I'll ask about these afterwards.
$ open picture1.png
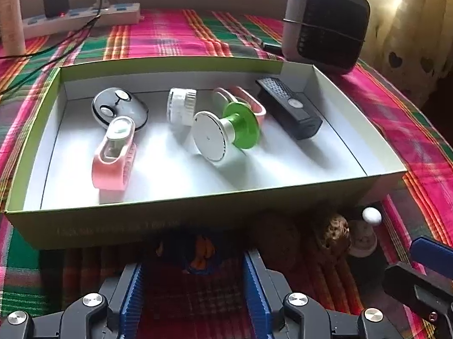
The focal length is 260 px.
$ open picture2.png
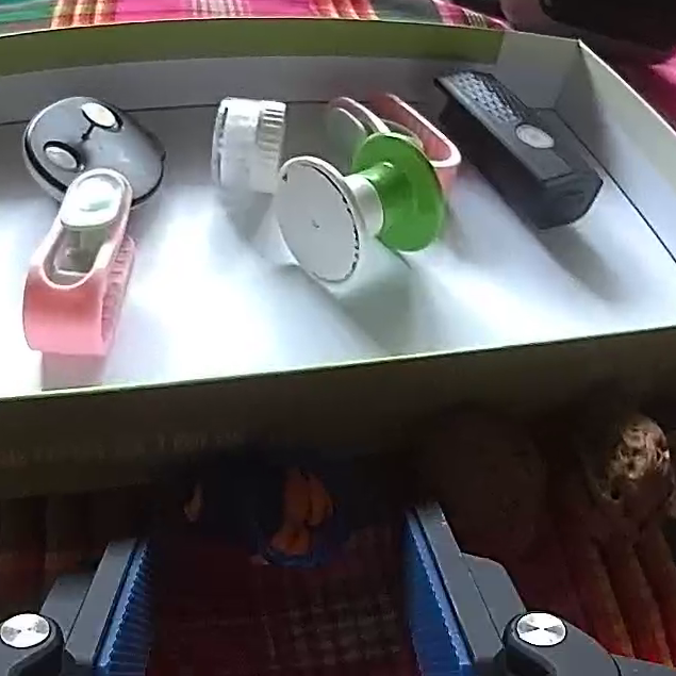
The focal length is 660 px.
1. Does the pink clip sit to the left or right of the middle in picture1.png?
Left
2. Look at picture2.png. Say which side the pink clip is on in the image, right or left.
Left
